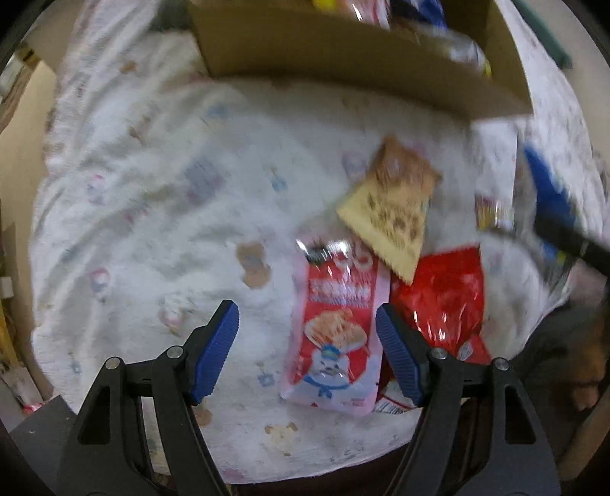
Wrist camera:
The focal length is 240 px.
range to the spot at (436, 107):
17.7cm.
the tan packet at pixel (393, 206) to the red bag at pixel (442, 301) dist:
6.7cm.
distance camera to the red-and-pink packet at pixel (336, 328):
12.9cm.
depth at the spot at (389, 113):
16.5cm.
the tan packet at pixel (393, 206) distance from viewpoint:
14.3cm.
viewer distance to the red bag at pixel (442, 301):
11.9cm.
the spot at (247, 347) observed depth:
13.2cm.
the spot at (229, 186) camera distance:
13.5cm.
